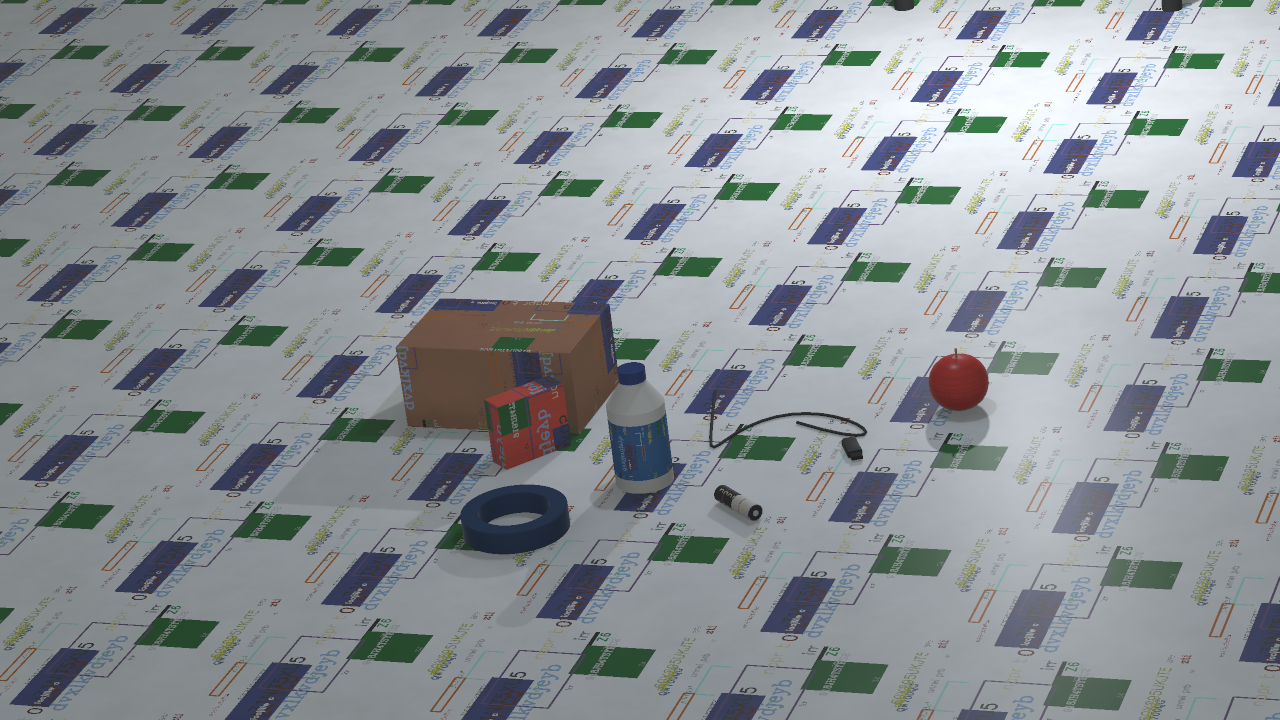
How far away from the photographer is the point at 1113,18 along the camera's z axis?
17.074 feet

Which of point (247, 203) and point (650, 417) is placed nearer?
point (650, 417)

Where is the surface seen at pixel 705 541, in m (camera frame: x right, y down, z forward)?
(0.067, 0.186, 3.915)

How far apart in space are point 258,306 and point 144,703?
0.974 metres

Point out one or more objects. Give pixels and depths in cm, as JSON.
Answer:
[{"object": "bottle", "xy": [639, 433], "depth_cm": 400.4}]

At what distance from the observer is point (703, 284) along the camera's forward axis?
178.22 inches

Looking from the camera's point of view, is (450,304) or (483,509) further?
(450,304)

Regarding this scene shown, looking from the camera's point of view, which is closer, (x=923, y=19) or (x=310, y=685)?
(x=310, y=685)

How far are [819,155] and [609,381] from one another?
714 mm

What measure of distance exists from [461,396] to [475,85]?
1.122 m

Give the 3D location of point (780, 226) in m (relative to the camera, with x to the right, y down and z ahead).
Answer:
(0.172, -0.163, 4.664)

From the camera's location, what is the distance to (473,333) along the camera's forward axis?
422.3cm

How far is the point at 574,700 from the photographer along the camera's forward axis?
364.2 cm

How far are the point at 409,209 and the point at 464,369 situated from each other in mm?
698

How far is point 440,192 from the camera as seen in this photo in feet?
16.076

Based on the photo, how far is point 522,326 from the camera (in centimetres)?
422.6

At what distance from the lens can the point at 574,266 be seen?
4623 mm

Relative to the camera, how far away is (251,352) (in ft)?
14.755
